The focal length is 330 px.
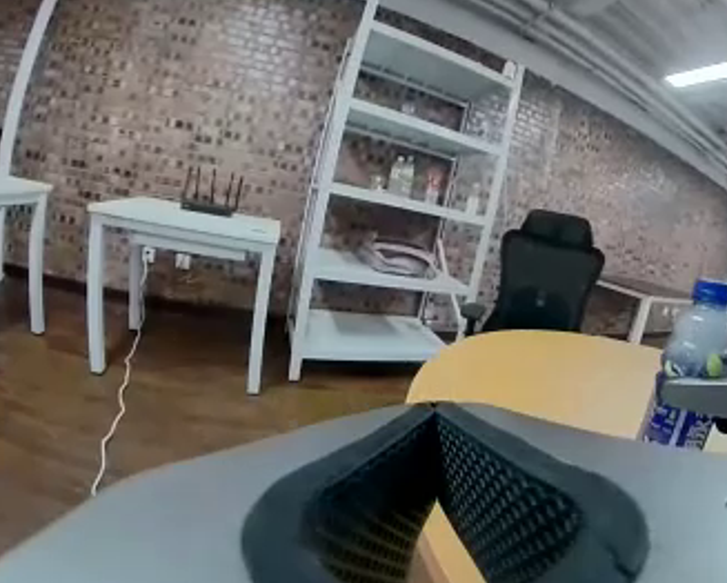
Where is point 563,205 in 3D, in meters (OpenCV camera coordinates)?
(1.785, -0.739, 2.593)

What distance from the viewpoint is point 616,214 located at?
2758 mm

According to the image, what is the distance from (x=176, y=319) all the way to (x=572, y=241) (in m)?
2.397

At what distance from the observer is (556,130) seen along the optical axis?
2.370 metres

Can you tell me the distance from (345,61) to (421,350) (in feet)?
6.251

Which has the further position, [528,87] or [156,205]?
[528,87]

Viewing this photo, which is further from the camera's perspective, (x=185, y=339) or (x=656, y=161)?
(x=656, y=161)

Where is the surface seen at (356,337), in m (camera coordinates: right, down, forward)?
(-0.043, 0.277, 2.090)

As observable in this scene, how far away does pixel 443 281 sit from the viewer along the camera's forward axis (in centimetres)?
194.5

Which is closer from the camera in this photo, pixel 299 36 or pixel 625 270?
pixel 299 36

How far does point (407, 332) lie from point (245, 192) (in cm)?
141.3

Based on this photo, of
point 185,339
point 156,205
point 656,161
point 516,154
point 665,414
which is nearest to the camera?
point 665,414

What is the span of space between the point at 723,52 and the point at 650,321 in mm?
3204

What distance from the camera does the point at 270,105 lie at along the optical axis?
6.592ft

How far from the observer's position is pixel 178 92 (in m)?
1.888

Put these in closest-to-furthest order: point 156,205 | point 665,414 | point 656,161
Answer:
point 665,414 < point 156,205 < point 656,161

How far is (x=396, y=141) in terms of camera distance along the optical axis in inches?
83.94

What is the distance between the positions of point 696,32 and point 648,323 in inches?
132.40

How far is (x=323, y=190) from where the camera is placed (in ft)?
5.136

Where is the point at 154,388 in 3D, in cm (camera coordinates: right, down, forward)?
(-99.2, 47.3, 154.8)

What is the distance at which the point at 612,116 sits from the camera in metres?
2.427

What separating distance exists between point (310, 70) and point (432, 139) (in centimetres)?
100.0

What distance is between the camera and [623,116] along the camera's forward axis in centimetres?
235.8
